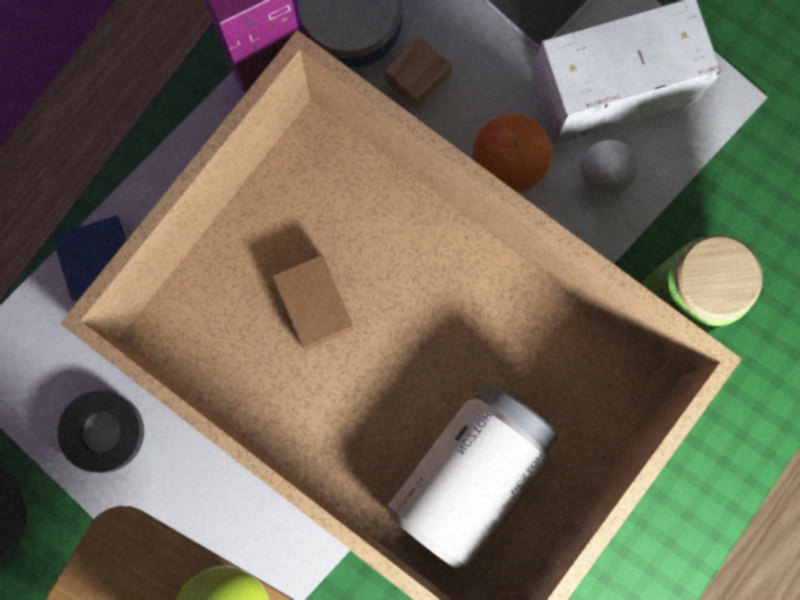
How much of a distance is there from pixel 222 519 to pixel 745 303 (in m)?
0.414

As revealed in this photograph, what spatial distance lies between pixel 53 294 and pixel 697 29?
52.6 centimetres

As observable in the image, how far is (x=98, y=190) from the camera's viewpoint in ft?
3.247

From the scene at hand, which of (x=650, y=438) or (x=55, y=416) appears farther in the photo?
(x=55, y=416)

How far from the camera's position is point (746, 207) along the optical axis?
0.992 m

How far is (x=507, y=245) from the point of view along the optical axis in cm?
97.7

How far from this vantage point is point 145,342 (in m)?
0.968

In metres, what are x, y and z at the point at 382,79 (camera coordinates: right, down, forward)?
(-0.014, -0.175, 1.001)

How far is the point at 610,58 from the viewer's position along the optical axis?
92.6cm

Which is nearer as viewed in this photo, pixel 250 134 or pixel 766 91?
pixel 250 134

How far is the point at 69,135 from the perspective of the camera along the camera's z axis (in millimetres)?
1664

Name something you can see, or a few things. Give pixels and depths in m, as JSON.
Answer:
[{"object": "jar", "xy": [709, 281], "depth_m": 0.847}]

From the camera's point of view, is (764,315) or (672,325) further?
(764,315)

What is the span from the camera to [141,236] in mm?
860

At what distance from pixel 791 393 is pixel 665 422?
14.3cm

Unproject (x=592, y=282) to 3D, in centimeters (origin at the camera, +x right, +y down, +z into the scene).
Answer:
(13.7, -1.2, 89.8)

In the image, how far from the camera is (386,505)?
951 millimetres

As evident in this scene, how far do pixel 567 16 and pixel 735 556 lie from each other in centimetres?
85.8
